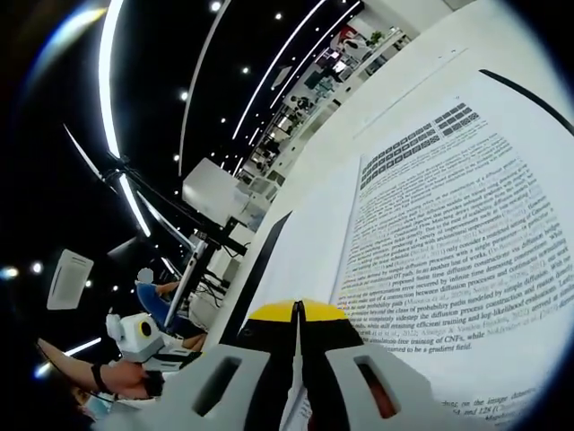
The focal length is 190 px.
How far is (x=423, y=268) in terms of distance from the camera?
0.080 meters

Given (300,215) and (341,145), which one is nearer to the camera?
(300,215)

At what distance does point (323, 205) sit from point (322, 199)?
20mm

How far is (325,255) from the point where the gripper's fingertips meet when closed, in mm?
66

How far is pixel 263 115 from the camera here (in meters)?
5.295

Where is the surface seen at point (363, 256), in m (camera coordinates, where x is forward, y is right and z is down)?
(0.130, 0.051, 0.027)

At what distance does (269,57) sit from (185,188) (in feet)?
13.181

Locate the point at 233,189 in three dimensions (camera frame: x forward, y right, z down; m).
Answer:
(4.418, -1.474, -0.721)

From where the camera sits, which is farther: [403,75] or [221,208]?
[221,208]

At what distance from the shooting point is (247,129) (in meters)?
5.306

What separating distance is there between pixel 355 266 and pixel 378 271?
0.024 m

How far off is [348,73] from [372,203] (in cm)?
428.7

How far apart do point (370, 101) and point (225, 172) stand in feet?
15.390

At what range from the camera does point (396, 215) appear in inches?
4.76

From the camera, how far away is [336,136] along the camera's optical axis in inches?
18.99

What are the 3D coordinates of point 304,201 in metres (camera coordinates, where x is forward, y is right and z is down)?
(0.377, 0.021, -0.036)

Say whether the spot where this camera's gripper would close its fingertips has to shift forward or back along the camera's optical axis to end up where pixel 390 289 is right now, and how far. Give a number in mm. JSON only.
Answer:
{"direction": "back", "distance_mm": 34}

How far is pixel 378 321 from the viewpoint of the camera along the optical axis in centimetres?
8.4

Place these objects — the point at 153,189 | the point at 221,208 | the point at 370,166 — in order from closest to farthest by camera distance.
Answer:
1. the point at 370,166
2. the point at 153,189
3. the point at 221,208

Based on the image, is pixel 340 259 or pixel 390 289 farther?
pixel 340 259

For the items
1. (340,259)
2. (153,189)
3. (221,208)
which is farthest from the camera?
(221,208)

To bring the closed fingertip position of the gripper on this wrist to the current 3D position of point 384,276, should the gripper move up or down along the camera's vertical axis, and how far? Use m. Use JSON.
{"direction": "up", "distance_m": 0.028}

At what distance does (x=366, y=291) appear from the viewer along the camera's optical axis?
107 millimetres

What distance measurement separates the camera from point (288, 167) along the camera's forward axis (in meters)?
2.743

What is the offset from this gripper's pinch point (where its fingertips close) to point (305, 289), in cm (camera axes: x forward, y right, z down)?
(4.9, 0.7, 0.6)

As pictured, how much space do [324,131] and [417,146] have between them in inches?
26.91

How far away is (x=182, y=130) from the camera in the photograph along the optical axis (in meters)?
2.880
